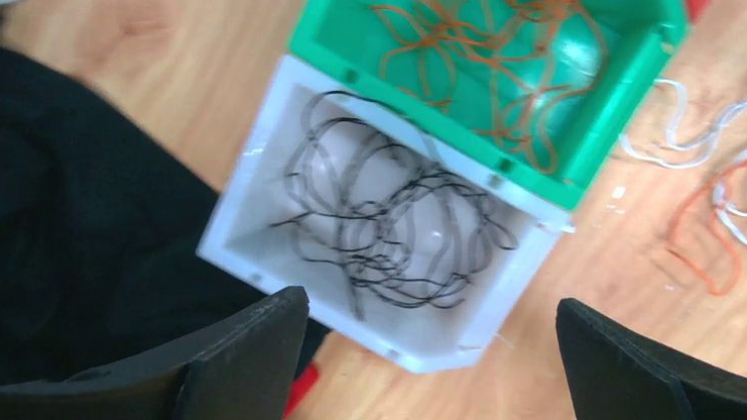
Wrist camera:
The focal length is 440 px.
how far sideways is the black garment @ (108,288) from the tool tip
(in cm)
Should be 22.8cm left.
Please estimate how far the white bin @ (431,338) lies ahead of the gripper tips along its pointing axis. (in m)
Still 0.051m.
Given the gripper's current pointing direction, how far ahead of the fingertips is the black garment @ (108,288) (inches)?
Around 3.4in forward.
